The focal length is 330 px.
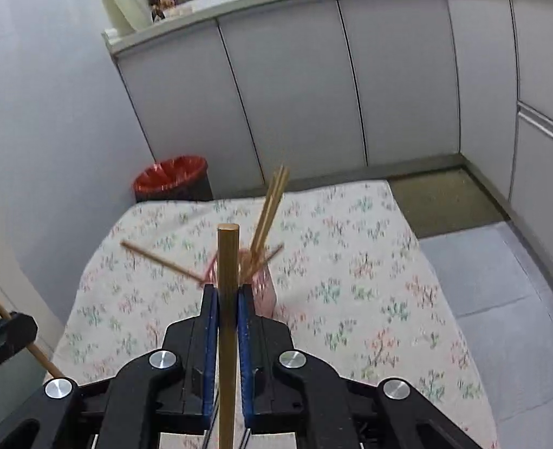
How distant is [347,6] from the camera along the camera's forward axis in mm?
881

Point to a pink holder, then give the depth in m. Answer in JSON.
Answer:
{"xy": [264, 292], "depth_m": 0.434}

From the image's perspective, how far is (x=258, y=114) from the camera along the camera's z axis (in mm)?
1108

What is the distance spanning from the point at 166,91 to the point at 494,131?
1.101 m

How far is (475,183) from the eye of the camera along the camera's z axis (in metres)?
1.103

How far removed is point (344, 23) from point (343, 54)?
0.346 feet

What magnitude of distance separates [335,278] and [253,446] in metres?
0.270

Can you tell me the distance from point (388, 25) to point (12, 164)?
1.132 metres

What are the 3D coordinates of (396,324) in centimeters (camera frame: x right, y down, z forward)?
(15.7, 12.9, 40.1)

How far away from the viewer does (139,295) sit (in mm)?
543

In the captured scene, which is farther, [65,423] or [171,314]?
[171,314]

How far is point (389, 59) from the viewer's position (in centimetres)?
97.5

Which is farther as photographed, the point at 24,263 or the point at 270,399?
the point at 24,263

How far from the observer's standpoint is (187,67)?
1.008 metres

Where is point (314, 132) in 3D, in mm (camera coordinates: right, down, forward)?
(140, -320, 1140)

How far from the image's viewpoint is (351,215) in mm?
606

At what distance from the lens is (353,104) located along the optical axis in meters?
1.076

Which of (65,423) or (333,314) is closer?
(65,423)
